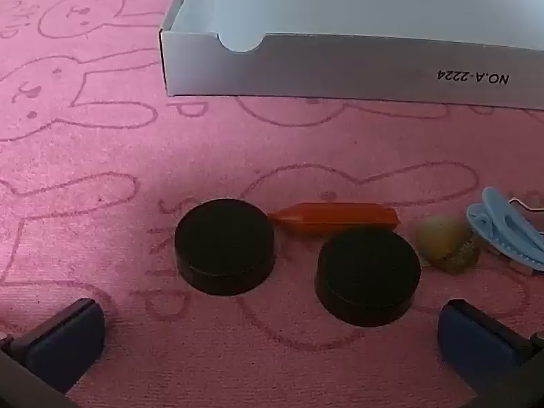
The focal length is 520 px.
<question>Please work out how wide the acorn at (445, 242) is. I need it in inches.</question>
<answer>around 0.8 in</answer>
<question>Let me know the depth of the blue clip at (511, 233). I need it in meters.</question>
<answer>around 0.168 m</answer>
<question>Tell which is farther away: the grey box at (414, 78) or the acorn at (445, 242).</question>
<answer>the grey box</answer>
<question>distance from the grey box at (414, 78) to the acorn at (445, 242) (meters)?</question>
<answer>around 0.098 m</answer>
